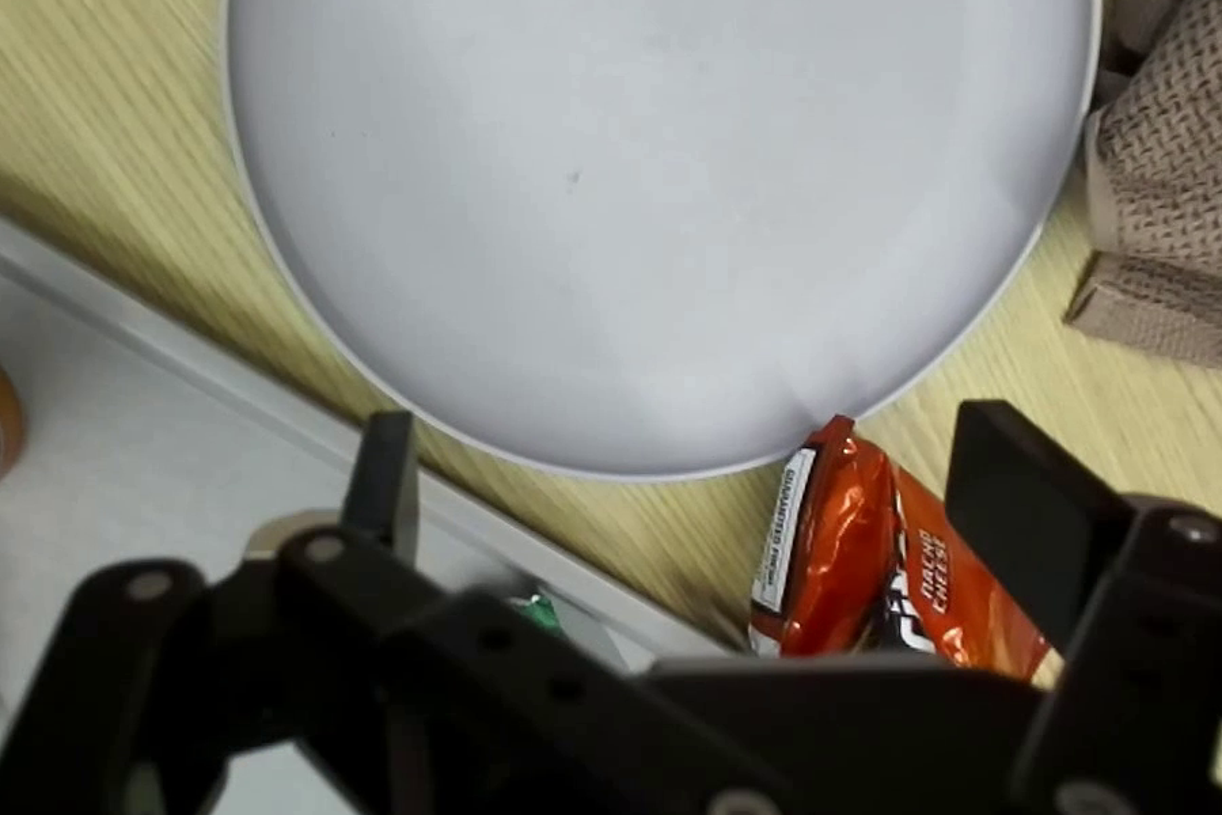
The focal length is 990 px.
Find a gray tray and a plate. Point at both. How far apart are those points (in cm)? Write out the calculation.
Gray tray: pixel (178, 450), depth ≈ 32.5 cm
Plate: pixel (655, 97), depth ≈ 31.0 cm
Gap across the image ≈ 19.0 cm
Depth gap = 32.5 - 31.0 = 1.5 cm
Straight-line distance = √(gap across the image² + depth gap²) = √(19.0² + 1.5²) = 19.1 cm
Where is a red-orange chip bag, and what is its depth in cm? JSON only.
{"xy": [872, 579], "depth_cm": 29.5}
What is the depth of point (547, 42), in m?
0.304
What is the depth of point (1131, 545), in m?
0.107
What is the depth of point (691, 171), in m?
0.317
